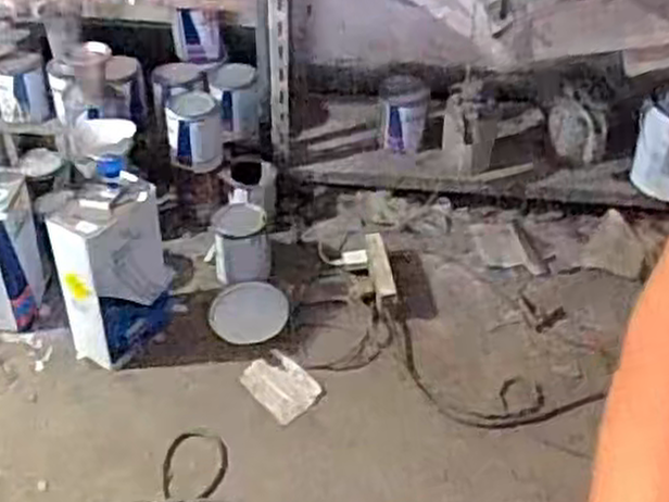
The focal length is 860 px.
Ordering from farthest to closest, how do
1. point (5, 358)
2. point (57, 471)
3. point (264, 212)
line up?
point (264, 212)
point (5, 358)
point (57, 471)

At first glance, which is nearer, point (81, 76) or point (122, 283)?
point (122, 283)

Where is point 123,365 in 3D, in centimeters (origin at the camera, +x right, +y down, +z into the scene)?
(-37.1, 20.1, 150.2)

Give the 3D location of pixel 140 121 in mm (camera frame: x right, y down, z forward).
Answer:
(-408, -273, 1802)

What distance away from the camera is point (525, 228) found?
6.041 ft

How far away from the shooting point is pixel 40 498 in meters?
1.287

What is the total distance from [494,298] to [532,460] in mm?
407

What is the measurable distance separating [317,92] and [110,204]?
893 mm

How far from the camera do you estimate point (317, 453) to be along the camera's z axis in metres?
1.410

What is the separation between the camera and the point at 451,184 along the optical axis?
6.074 feet

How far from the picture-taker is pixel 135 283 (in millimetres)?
1458

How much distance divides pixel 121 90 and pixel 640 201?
111.8 cm

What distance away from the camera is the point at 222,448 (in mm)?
1385

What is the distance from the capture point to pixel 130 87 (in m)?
1.788

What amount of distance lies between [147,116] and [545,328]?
921 millimetres

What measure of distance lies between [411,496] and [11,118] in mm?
1142

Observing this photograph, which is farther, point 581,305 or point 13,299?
point 581,305

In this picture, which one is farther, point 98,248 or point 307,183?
point 307,183

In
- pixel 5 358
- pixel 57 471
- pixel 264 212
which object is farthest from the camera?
pixel 264 212

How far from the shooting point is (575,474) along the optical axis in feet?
4.513

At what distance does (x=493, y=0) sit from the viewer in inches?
60.30

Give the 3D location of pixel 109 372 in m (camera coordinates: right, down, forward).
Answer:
(-0.390, 0.210, 1.481)

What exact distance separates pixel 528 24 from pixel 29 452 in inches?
42.94
